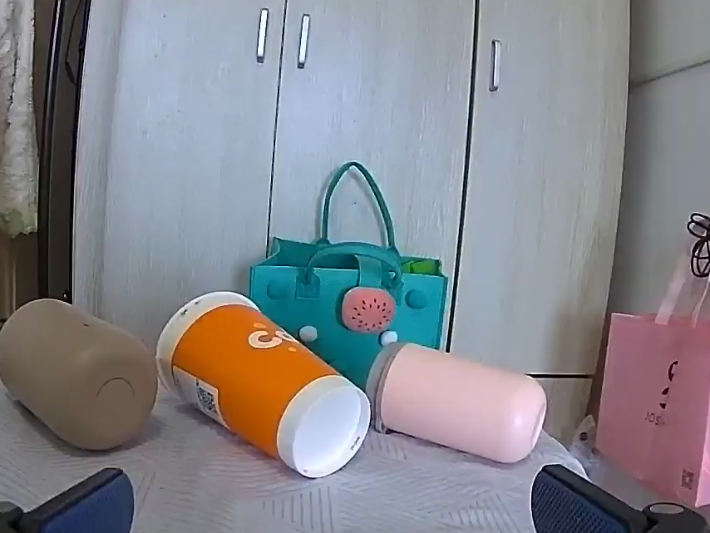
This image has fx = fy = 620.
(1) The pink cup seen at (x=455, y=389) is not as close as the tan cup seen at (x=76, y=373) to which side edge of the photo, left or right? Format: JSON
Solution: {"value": "left"}
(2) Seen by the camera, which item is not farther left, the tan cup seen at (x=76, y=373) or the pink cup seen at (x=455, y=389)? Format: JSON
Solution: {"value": "the pink cup"}
